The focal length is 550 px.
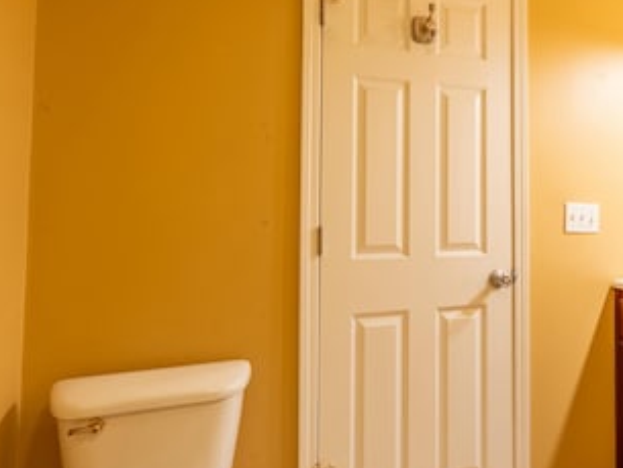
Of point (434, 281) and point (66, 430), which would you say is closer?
point (66, 430)

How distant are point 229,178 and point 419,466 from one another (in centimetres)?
113

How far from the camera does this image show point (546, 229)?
1914 mm

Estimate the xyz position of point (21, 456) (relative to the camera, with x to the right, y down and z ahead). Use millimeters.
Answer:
(-713, 567, 1719)

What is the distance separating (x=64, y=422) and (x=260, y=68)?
3.44ft

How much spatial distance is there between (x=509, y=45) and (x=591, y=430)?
4.93 feet

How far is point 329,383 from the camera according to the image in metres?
1.80

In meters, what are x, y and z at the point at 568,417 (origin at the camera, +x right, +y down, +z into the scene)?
(0.98, 0.70, 1.97)

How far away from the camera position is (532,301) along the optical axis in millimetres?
1915

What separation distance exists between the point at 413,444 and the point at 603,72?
1552 mm

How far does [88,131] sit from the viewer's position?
1.68 meters

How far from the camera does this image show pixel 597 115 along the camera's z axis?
192 cm

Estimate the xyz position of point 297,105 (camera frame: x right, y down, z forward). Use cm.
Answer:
(-3, -41, 175)

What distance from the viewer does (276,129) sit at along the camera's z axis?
1.75 metres

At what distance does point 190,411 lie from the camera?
1.52 m

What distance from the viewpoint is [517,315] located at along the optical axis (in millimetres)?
1890

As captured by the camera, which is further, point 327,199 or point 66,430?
point 327,199

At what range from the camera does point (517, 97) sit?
1.84m

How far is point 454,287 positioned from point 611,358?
2.51 ft

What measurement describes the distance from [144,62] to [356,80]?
2.01 feet
